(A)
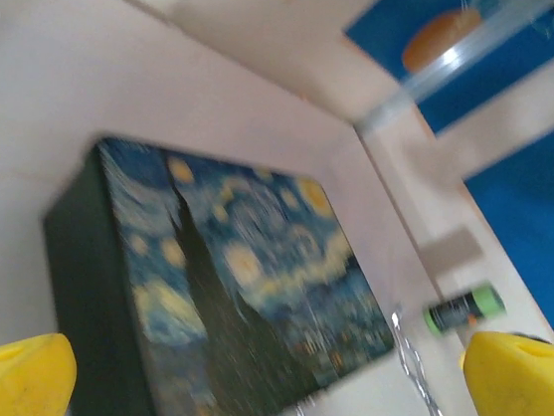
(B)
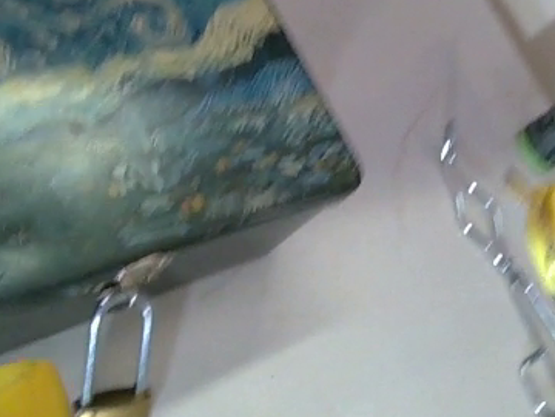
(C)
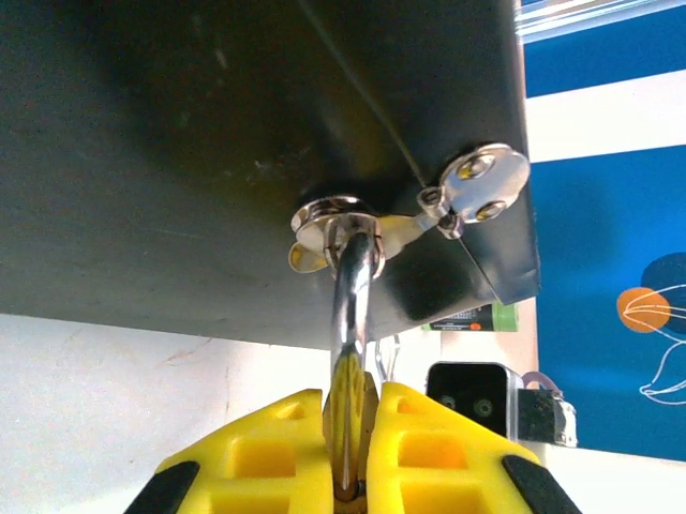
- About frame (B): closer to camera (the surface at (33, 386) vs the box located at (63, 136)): the surface at (33, 386)
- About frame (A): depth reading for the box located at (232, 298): 9.1 in
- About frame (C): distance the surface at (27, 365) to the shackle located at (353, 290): 4.3 in
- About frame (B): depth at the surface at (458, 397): 14.9 in
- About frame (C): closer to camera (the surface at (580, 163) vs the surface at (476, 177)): the surface at (476, 177)
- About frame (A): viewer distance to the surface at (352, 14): 26.3 in
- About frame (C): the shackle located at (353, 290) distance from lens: 2.7 in
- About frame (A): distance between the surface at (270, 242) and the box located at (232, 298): 2.6 in
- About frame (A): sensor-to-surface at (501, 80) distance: 31.1 in
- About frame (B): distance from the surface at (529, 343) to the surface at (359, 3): 12.5 in
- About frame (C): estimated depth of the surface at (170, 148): 2.5 in
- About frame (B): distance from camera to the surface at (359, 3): 20.6 in
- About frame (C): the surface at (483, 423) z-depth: 7.5 in
